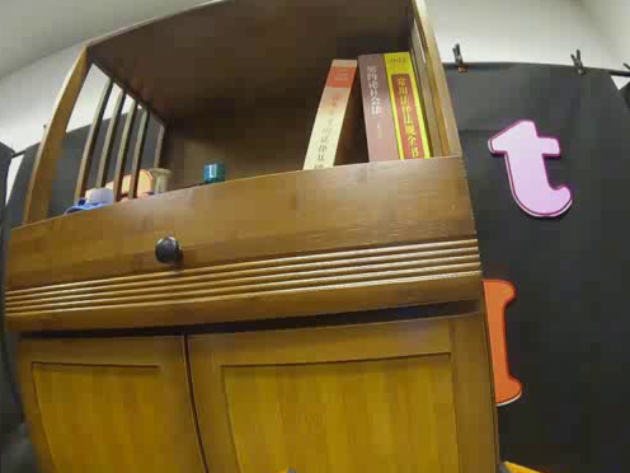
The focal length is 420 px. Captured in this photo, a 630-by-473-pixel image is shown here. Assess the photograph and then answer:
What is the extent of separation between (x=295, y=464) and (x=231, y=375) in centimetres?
11.2

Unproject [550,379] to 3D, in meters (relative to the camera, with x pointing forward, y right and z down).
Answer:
(0.773, 0.538, 0.369)

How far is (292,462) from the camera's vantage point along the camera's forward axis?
0.325 m

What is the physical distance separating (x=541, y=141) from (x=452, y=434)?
948mm

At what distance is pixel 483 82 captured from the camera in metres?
1.076

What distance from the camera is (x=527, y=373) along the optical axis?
794 mm

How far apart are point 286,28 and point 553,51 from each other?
67.87 inches

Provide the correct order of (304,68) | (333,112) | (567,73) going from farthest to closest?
(567,73) > (304,68) > (333,112)

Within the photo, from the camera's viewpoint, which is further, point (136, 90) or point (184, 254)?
point (136, 90)

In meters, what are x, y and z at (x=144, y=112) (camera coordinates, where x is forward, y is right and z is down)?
(0.894, -0.422, -0.345)

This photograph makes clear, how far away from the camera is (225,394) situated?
354mm

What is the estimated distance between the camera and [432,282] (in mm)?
334

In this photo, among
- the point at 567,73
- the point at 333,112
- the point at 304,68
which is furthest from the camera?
the point at 567,73

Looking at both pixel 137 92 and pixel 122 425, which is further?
pixel 137 92

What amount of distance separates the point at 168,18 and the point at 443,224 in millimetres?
663

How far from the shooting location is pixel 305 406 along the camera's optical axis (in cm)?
33.7

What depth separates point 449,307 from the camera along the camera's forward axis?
340 millimetres

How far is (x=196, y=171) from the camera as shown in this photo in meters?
0.919

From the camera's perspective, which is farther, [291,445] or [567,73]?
[567,73]

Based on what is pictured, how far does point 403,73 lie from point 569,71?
2.698 ft

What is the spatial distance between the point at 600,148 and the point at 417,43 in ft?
2.309

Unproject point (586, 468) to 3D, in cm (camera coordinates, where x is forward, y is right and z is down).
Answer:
(66.8, 63.7, 62.7)

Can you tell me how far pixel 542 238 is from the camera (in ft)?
2.879
